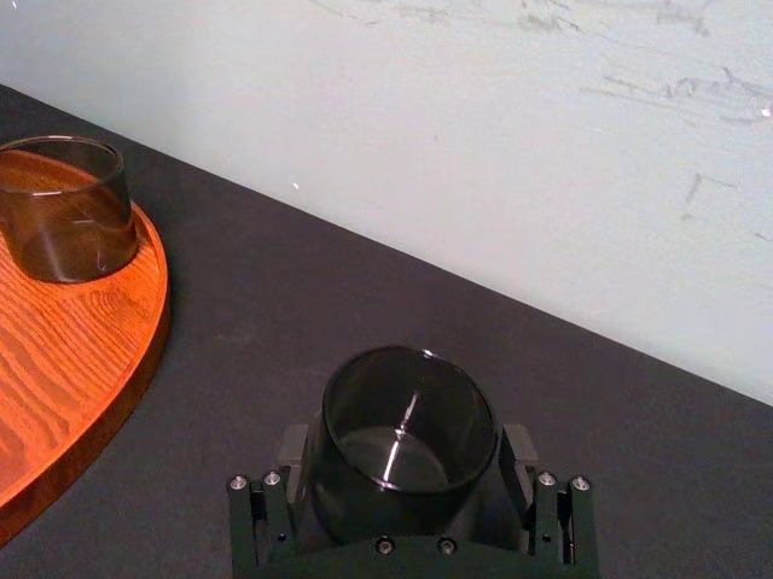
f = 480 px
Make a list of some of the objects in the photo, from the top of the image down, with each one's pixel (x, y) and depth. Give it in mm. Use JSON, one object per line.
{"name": "brown glass cup", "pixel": [67, 212], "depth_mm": 247}
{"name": "round wooden tray", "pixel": [76, 360], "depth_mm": 233}

